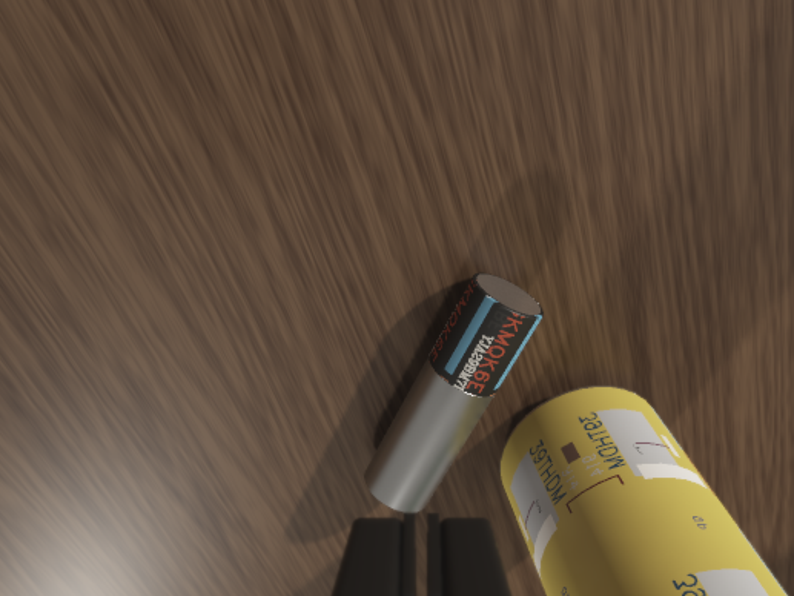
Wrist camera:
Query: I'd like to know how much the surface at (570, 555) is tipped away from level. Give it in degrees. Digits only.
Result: 90
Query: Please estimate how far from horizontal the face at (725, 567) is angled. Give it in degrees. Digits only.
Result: 90
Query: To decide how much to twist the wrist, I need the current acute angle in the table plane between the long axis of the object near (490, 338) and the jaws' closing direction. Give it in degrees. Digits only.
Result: 64
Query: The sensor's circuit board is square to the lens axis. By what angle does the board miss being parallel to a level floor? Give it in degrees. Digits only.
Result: 30
